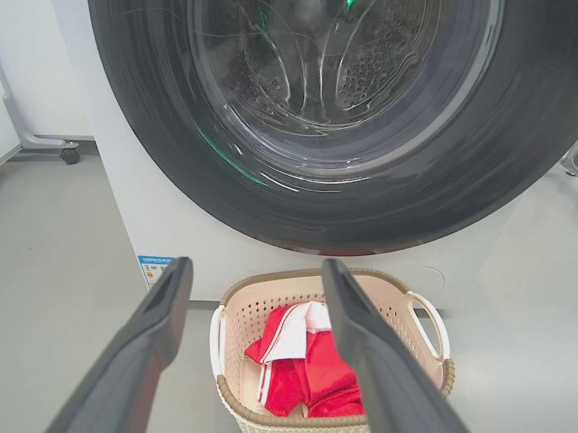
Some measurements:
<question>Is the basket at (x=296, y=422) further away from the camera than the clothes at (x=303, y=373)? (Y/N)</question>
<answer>N</answer>
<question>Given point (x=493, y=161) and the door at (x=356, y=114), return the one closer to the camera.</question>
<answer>Point (x=493, y=161)</answer>
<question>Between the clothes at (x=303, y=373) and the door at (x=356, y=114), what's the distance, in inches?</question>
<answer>14 inches</answer>
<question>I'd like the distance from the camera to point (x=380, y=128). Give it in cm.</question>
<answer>43 centimeters</answer>
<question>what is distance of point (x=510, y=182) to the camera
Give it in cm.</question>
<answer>35 centimeters</answer>
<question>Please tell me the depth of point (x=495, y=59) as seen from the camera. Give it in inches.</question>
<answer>13 inches</answer>
